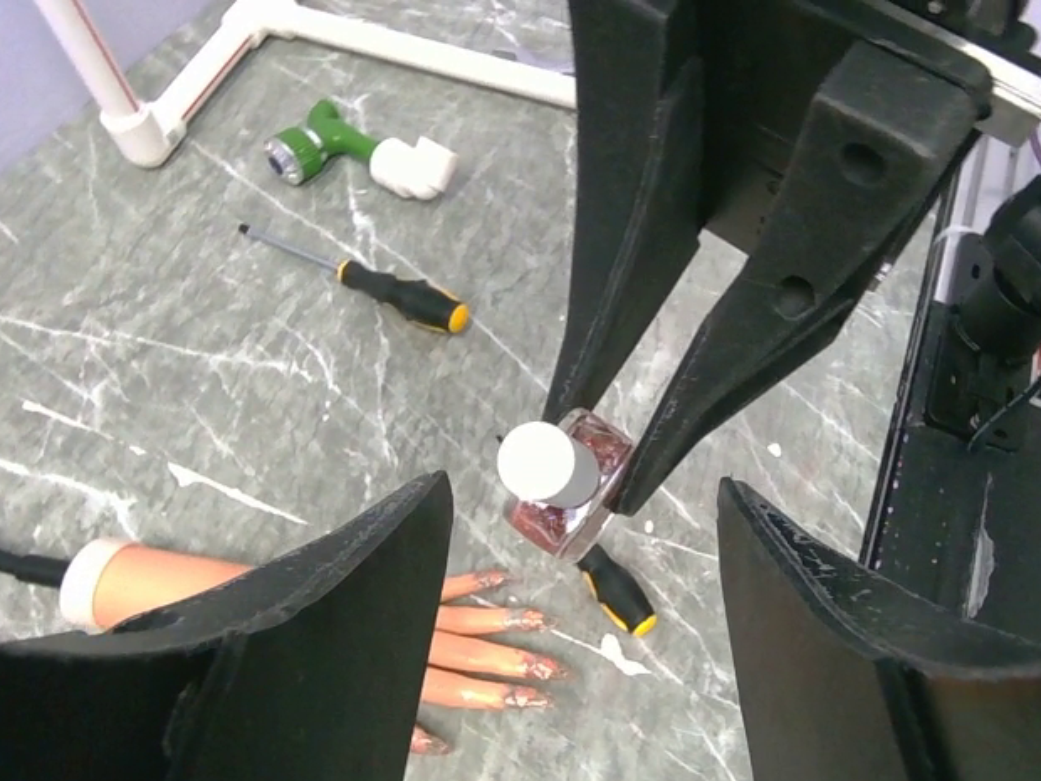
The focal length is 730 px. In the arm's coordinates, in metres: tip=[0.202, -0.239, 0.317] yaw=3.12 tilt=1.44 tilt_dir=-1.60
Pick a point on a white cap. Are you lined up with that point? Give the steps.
White cap: at (549, 471)
Spot straight below the gripper: (584, 492)
Offset right in the image ≈ -0.007 m
Offset up in the image ≈ 0.000 m
Image right, in the arm's axes = (cos(yaw), sin(yaw)) = (cos(3.12), sin(3.12)) = (-1.000, 0.022)
Image up, in the arm's axes = (-sin(yaw), cos(yaw)) = (-0.022, -1.000)
Move = offset right * image right + offset up * image up = -0.007 * (-1.000, 0.022) + 0.000 * (-0.022, -1.000) = (0.007, 0.000) m
Goal = tip + move = (0.202, -0.239) + (0.007, 0.000) = (0.209, -0.239) m
Length of the move = sqrt(0.007^2 + 0.000^2) = 0.007 m
Lined up (within 0.02 m)? 0.007 < 0.02, so yes
